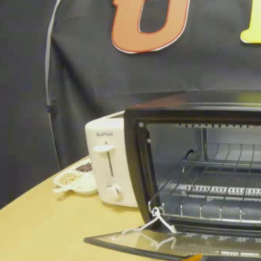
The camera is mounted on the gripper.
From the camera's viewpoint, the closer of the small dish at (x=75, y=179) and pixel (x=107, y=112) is the small dish at (x=75, y=179).
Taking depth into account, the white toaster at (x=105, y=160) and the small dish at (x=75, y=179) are 7 inches apart.
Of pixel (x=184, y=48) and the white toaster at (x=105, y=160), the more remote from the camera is pixel (x=184, y=48).
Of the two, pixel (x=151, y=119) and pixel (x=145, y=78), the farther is pixel (x=145, y=78).
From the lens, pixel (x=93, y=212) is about 17 inches away.
